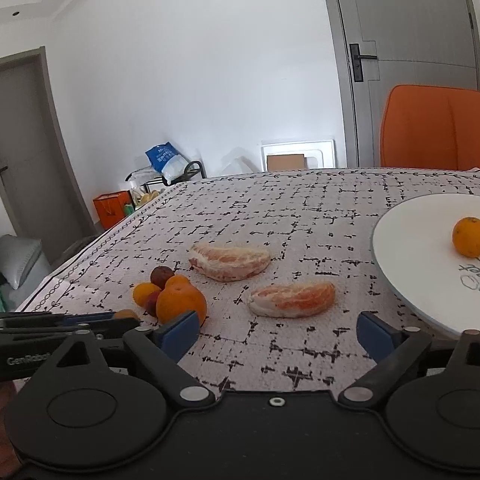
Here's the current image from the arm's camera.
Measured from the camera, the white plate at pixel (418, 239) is 23.2 centimeters away.
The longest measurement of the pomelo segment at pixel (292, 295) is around 6.6 centimeters.
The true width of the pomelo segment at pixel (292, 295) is 2.6 centimeters.
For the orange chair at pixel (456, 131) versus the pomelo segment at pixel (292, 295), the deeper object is the orange chair.
